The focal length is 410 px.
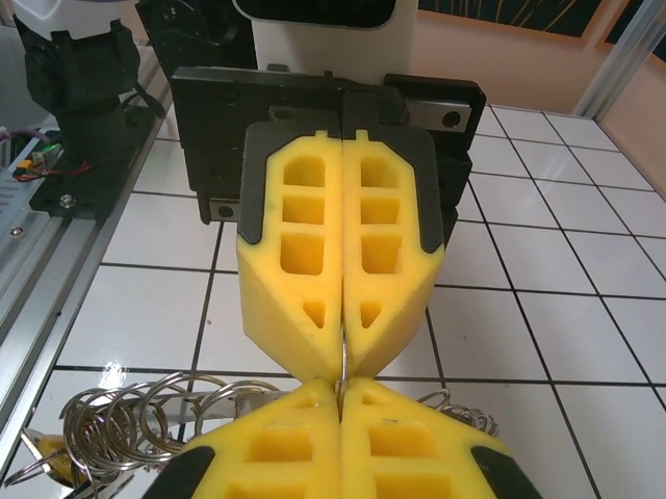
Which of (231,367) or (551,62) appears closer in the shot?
(231,367)

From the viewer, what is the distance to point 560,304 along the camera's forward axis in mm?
417

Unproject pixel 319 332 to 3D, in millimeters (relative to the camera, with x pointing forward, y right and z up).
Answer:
(88, -3, -17)

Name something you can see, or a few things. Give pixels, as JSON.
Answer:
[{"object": "keyring", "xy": [344, 359]}]

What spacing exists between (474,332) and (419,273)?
0.309 m

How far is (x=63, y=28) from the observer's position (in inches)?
12.67

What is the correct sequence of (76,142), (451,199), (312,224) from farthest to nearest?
1. (76,142)
2. (451,199)
3. (312,224)

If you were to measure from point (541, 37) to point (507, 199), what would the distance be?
0.351 metres

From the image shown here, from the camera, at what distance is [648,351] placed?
39.3cm

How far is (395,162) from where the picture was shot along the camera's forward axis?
4.34 inches

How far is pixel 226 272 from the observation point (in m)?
0.379

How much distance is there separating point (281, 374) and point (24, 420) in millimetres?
173

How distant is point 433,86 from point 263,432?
0.117 m

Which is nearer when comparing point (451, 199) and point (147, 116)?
point (451, 199)

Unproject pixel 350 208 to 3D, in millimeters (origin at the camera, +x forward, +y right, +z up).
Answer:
(103, 4, 11)

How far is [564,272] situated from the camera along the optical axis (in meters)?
0.451

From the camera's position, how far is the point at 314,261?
0.334ft

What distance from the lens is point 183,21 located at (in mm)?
205
